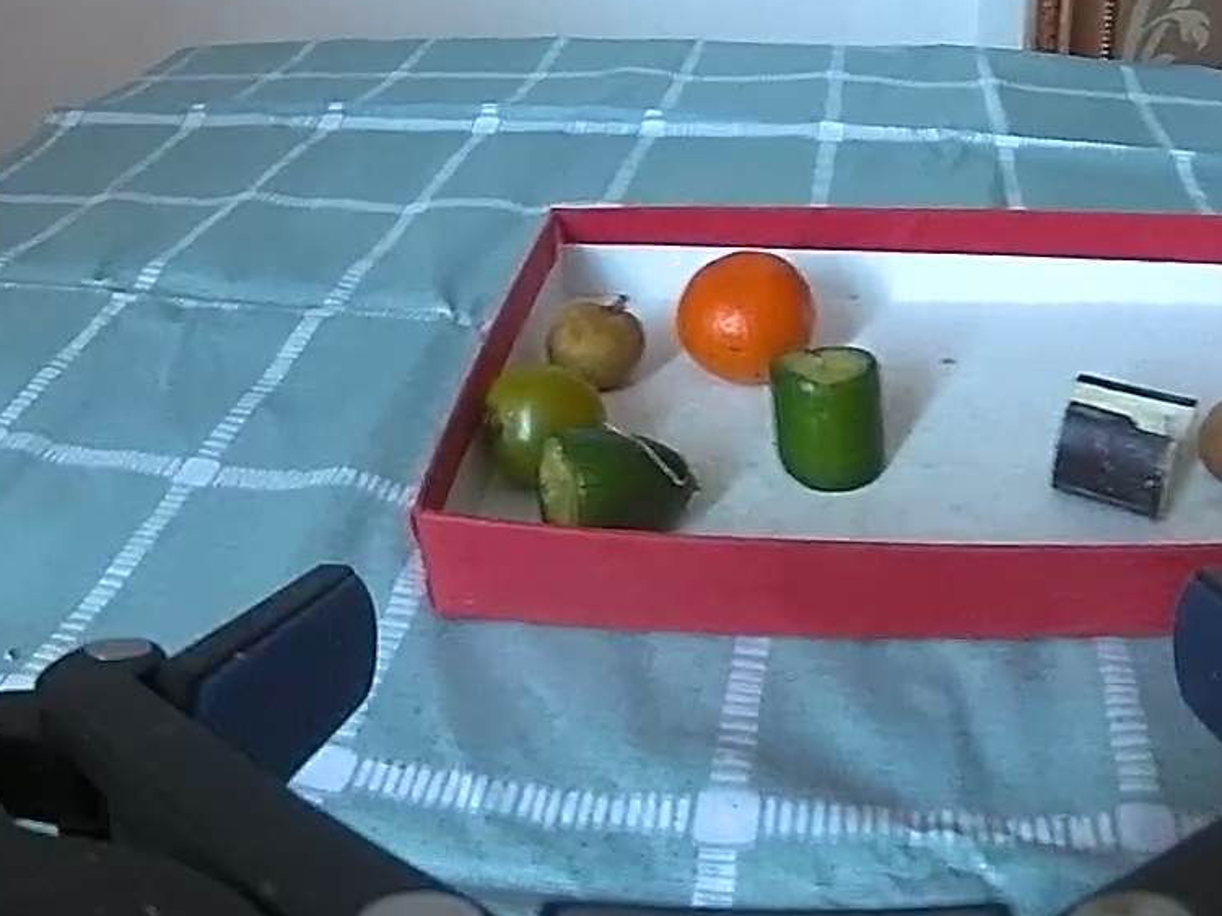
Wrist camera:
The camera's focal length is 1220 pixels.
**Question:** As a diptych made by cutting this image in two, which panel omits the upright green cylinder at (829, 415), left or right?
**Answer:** Left

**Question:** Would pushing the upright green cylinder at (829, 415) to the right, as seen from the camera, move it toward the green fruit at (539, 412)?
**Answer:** No

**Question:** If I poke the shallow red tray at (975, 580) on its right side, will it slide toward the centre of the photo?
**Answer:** Yes

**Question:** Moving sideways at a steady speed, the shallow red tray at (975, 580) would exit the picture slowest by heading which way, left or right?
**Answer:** Left

